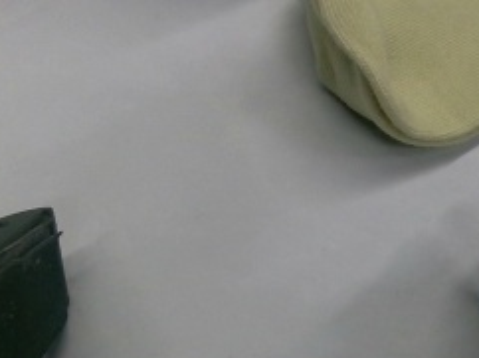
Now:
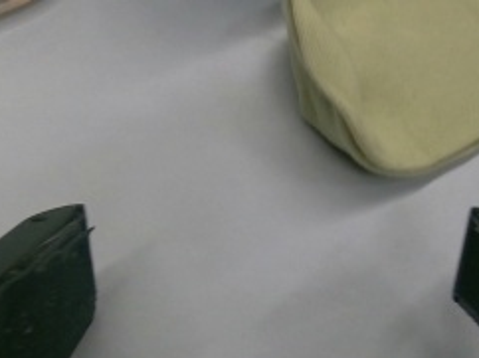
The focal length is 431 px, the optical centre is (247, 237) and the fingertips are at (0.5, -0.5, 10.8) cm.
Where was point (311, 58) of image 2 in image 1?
[330, 10]
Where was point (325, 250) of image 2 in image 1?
[343, 231]
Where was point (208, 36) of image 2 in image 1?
out of view
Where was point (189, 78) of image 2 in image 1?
[194, 39]
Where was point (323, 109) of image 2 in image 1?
[343, 71]
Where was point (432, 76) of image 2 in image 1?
[469, 31]
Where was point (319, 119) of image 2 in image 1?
[339, 83]
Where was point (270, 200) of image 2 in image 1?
[282, 176]
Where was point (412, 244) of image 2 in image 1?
[443, 223]
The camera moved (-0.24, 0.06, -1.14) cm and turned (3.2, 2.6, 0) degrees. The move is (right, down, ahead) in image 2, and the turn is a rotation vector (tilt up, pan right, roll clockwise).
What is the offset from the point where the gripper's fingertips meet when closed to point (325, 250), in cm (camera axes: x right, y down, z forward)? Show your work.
In image 1: (343, 231)
Lens distortion: small
With the camera's turn undone = (343, 231) rotated by (-3.2, -2.6, 0) degrees = (323, 255)
Disparity in y = 255 − 250 = 5 px, too small to triangulate
Estimated depth ≈ 11.4 cm
Right of the camera = (x − centre x) × depth / focal length = (325 − 247) × 11.4 / 431 = 2.1 cm
Down from the camera = (y − centre y) × depth / focal length = (250 − 237) × 11.4 / 431 = 0.3 cm
From the fingertips = (right, down, depth) − fingertips = (2.1, 0.3, 11.4) − (0.5, -0.5, 10.8) = (1.6, 0.8, 0.6) cm
If I closed now, would that point be between the fingertips? yes
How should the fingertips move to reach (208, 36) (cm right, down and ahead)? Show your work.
In image 1: out of view, so can't triangulate
Estimated depth ≈ 14.6 cm
Right of the camera = (x − centre x) × depth / focal length = (208 − 247) × 14.6 / 431 = -1.3 cm
Down from the camera = (y − centre y) × depth / focal length = (36 − 237) × 14.6 / 431 = -6.8 cm
From the fingertips = (right, down, depth) − fingertips = (-1.3, -6.8, 14.6) − (0.5, -0.5, 10.8) = (-1.8, -6.3, 3.8) cm
If I closed now, would that point be between the fingertips? no
